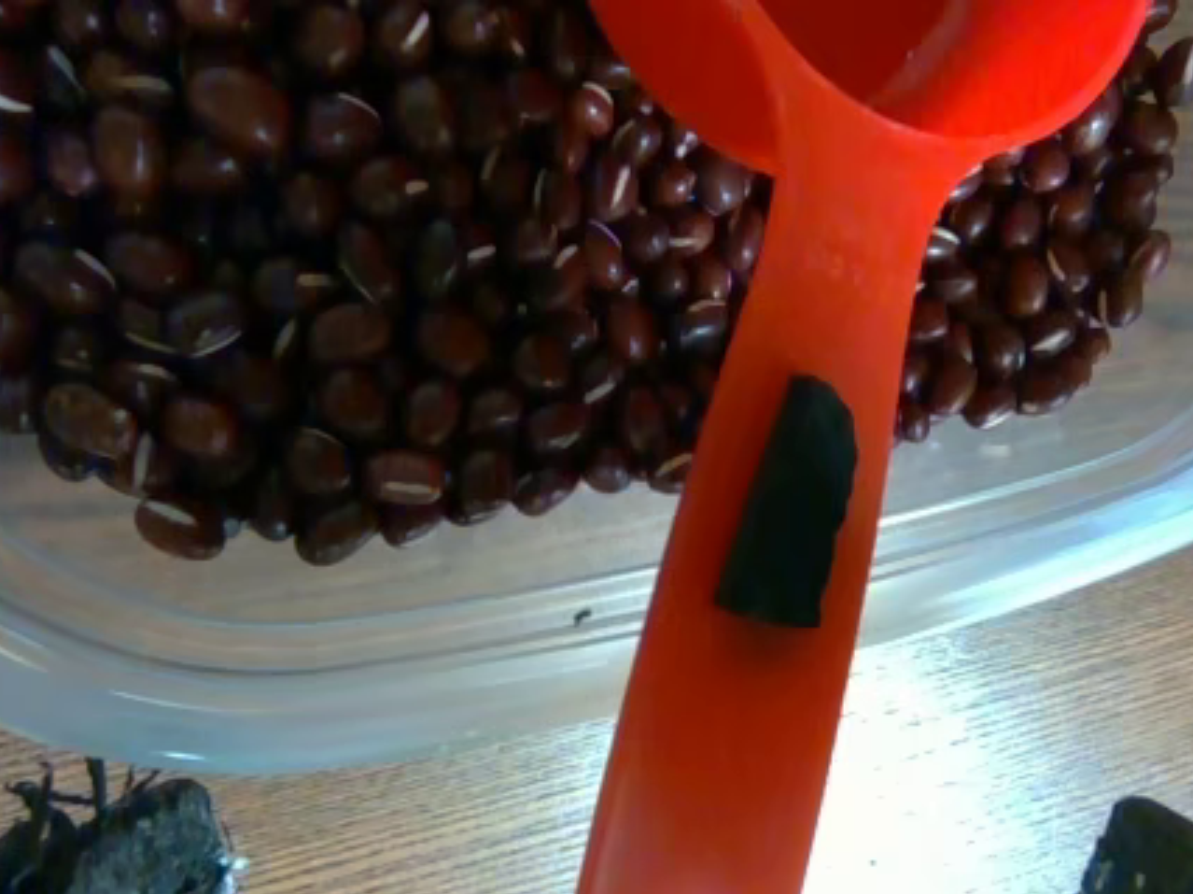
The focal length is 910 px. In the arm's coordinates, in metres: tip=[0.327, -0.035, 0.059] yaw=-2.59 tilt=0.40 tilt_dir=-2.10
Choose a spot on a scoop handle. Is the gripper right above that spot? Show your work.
Scoop handle: pixel (735, 696)
Going straight down, the gripper lands at: (665, 836)
Offset right in the image ≈ -0.001 m
Offset up in the image ≈ 0.024 m
Image right, in the arm's axes = (cos(yaw), sin(yaw)) = (cos(-2.59), sin(-2.59)) = (-0.852, -0.524)
Image up, in the arm's axes = (-sin(yaw), cos(yaw)) = (0.524, -0.852)
Move = offset right × image right + offset up × image up = -0.001 × (-0.852, -0.524) + 0.024 × (0.524, -0.852) = (0.013, -0.020) m
Goal = tip + move = (0.327, -0.035) + (0.013, -0.020) = (0.340, -0.055) m
Length of the move = √(0.013² + (-0.020)²) = 0.024 m
Lined up (within 0.02 m)? 0.024 ≥ 0.02, so no
